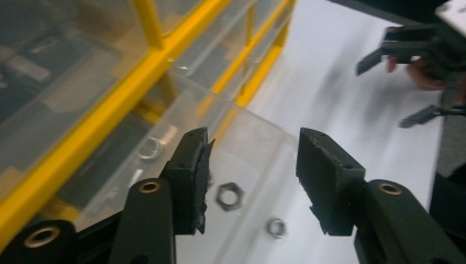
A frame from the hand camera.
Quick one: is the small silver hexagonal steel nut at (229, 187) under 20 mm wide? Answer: no
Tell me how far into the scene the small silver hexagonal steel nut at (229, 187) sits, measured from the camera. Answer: approximately 31.9 cm
